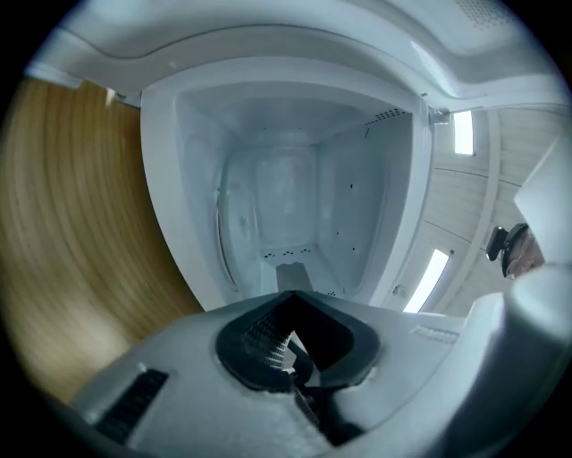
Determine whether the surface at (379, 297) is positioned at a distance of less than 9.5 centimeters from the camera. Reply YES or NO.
NO.
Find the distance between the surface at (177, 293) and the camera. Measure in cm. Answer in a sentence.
Along the camera's viewing axis, the surface at (177, 293) is 11.0 centimeters out.
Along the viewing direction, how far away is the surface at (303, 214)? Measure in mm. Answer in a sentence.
The distance from the camera to the surface at (303, 214) is 372 millimeters.
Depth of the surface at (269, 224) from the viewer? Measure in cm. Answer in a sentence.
The camera is separated from the surface at (269, 224) by 37.0 centimeters.
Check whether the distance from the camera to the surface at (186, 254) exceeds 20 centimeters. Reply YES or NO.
NO.
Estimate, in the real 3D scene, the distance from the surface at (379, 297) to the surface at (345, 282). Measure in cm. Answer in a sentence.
Measured in 3D, the distance from the surface at (379, 297) to the surface at (345, 282) is 9.8 centimeters.
